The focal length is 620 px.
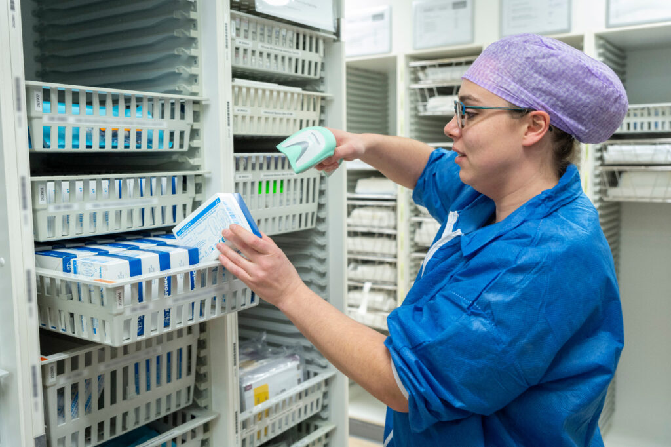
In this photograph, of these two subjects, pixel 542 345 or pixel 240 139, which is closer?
pixel 542 345

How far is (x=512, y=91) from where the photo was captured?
129 cm

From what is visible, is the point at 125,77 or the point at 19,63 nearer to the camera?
the point at 19,63

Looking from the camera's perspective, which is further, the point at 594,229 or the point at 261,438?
the point at 261,438

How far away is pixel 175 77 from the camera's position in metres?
1.67

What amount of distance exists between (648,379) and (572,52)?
271 cm

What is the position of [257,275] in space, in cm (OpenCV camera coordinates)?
(-17, 11, 133)

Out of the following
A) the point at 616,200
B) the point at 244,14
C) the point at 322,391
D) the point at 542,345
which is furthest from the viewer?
the point at 616,200

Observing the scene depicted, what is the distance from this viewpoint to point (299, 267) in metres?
2.23

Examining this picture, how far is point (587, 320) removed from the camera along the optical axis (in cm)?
124

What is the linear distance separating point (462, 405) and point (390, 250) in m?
2.22

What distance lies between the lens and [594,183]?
2.95m

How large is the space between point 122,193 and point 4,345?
1.38ft

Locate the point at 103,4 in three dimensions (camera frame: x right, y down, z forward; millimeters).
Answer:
(-670, -632, 1777)

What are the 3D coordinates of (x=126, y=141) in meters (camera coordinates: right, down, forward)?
(-0.50, -0.20, 1.49)

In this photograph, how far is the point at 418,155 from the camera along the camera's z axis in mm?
1908

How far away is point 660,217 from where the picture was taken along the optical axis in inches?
129

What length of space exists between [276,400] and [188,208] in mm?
679

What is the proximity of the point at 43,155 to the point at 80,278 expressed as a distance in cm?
92

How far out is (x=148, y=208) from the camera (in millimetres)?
1533

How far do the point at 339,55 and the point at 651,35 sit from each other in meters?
1.66

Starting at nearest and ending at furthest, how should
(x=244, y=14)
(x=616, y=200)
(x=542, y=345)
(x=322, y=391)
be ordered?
(x=542, y=345)
(x=244, y=14)
(x=322, y=391)
(x=616, y=200)

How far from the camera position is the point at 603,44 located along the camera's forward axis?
111 inches
